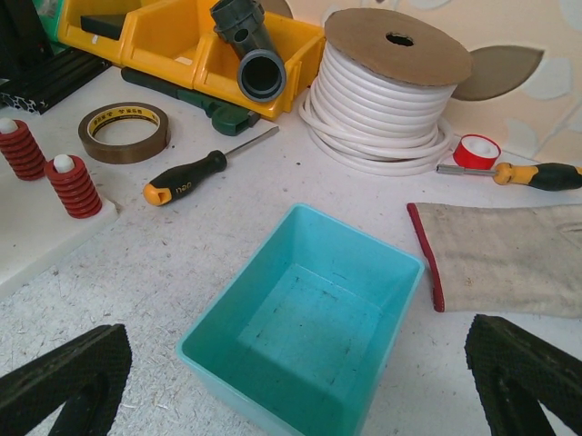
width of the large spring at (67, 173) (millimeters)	29
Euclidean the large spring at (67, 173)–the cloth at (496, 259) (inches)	15
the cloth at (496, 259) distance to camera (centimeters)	33
